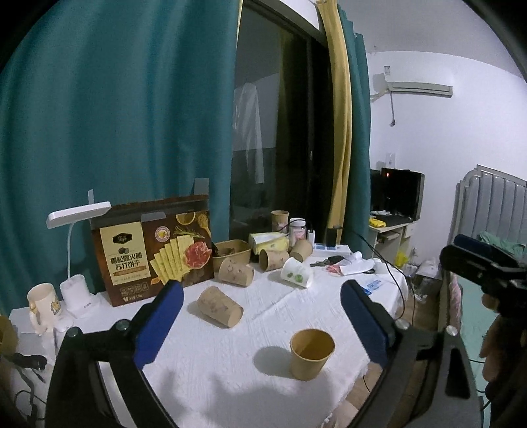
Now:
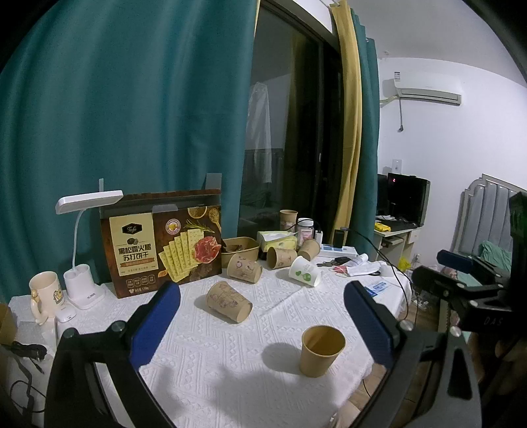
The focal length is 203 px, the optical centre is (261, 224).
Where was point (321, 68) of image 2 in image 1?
[310, 65]
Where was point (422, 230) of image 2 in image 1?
[418, 224]
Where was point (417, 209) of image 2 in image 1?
[413, 203]
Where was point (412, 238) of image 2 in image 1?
[408, 232]
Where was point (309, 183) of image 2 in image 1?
[301, 181]
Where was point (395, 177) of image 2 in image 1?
[388, 172]
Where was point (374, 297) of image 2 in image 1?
[370, 295]
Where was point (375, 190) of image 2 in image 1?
[369, 185]
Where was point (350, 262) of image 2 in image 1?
[344, 261]
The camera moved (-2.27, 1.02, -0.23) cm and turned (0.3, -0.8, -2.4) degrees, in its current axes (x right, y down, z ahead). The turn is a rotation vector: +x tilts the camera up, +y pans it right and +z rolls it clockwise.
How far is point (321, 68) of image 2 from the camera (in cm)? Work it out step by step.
Same point in image 1: (310, 65)
Lens distortion: too large to triangulate
Depth ≈ 105.9 cm
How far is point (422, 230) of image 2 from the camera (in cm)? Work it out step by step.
Same point in image 1: (418, 224)
Lens distortion: too large to triangulate
Depth ≈ 163.3 cm
